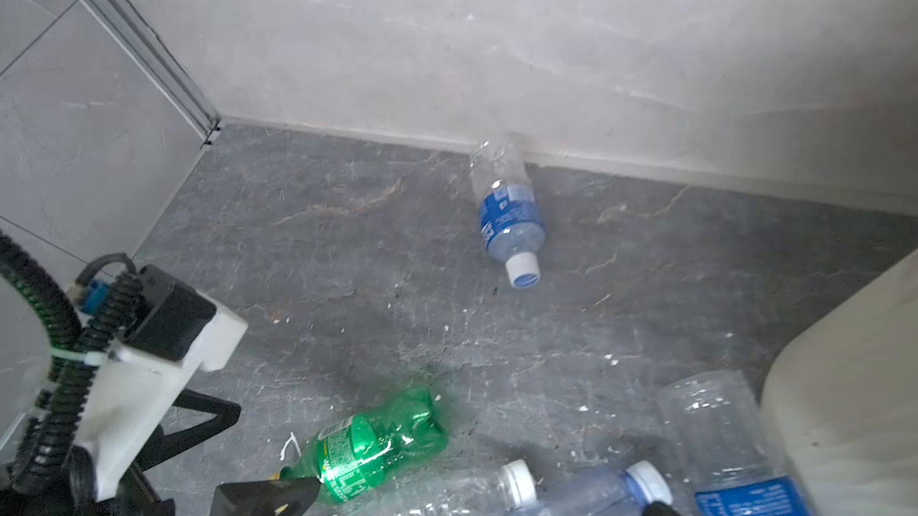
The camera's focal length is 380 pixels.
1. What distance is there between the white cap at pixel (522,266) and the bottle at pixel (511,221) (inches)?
About 1.6 inches.
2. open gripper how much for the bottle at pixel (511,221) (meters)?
About 0.059 meters.
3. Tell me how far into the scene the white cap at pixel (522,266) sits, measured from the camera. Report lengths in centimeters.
About 36.4 centimeters.
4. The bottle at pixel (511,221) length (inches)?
About 6.4 inches.
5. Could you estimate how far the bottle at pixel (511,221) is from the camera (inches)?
About 14.4 inches.
